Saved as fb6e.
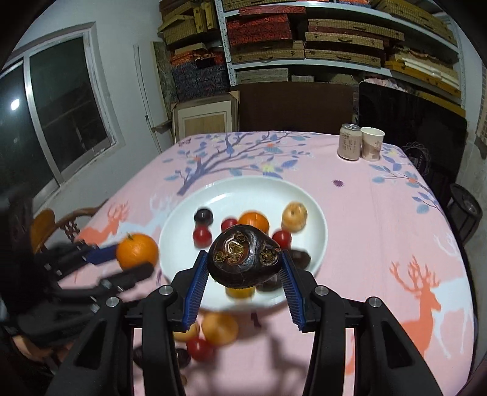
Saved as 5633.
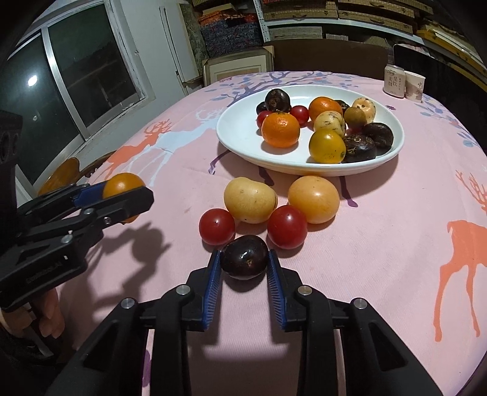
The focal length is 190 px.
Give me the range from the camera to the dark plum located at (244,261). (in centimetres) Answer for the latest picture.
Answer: 10.5 cm.
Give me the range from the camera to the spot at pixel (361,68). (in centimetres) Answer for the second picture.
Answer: 80.0 cm.
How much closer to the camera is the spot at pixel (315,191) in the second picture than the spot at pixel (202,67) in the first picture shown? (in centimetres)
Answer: 115.0 cm.
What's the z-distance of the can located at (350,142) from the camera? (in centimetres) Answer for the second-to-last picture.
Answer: 41.1 cm.
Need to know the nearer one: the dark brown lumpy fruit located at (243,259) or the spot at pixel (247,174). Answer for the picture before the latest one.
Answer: The dark brown lumpy fruit located at (243,259).
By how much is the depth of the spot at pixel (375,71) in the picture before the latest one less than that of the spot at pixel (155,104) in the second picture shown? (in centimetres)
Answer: 40.6 cm.
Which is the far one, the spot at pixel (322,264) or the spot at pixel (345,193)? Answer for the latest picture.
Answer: The spot at pixel (345,193).
